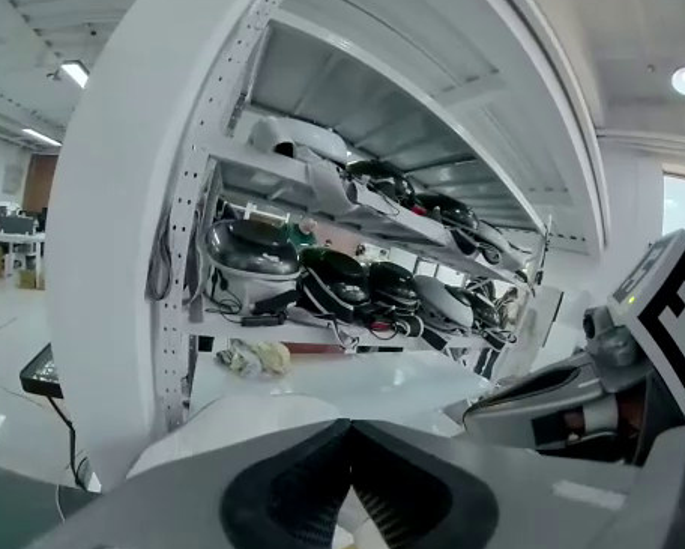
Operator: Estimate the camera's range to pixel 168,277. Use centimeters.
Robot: 43.2 centimeters
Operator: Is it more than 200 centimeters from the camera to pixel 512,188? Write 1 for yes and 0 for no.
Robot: 0
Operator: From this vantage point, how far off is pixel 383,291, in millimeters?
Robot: 944 millimeters
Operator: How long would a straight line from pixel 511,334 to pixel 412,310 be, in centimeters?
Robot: 82.1 centimeters
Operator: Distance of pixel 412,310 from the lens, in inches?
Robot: 37.4 inches
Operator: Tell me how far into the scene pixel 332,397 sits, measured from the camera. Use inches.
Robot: 36.6 inches
